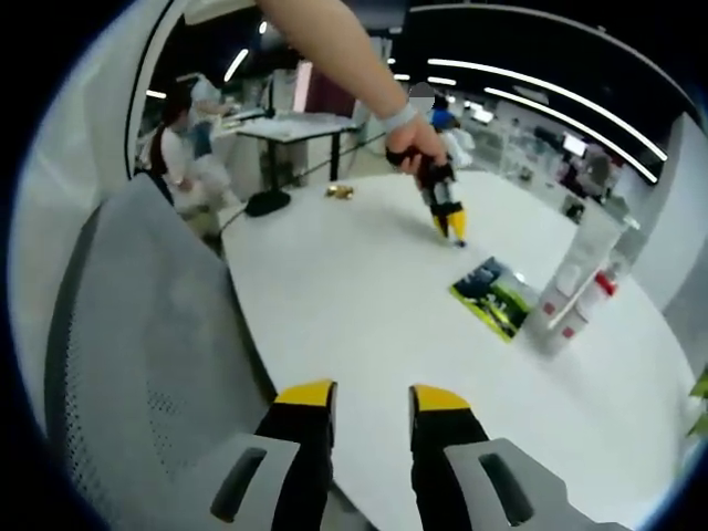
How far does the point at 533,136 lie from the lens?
3.267 metres

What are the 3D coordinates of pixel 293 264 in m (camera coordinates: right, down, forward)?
(-0.106, -0.016, 0.320)

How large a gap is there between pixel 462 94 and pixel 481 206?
5.451 metres

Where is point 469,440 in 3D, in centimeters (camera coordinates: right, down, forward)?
(3.3, 5.4, 5.8)

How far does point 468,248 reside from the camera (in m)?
0.407

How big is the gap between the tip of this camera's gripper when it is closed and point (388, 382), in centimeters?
9.9

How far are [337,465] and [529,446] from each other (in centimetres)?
19.9

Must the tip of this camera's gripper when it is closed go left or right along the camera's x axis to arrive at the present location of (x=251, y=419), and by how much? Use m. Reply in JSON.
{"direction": "left", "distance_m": 0.119}

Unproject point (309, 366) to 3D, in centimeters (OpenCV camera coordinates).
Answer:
(-5.9, 9.0, 21.5)

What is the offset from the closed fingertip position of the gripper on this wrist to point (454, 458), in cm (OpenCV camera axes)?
(1.3, -0.3, -7.8)

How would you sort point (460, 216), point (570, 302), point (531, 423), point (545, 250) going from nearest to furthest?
point (531, 423) < point (570, 302) < point (460, 216) < point (545, 250)

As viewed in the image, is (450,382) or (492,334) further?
(492,334)

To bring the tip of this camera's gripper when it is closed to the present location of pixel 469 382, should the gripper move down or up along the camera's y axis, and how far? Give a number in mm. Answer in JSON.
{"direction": "down", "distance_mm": 58}

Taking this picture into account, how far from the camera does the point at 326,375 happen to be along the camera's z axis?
8.30 inches

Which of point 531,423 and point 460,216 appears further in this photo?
point 460,216

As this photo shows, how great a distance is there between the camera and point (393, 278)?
0.324 m

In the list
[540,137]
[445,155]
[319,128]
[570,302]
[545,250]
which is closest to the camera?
[570,302]

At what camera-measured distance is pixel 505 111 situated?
3.431 metres

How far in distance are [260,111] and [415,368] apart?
1.520m

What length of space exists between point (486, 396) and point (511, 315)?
0.134 m

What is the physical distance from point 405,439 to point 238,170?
1783 millimetres

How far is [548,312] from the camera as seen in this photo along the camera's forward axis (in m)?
0.239

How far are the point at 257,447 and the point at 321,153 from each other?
82.98 inches

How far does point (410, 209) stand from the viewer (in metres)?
0.490

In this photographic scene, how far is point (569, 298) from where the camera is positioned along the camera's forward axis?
0.686ft

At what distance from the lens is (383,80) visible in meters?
0.232

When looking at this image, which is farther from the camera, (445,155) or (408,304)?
(445,155)
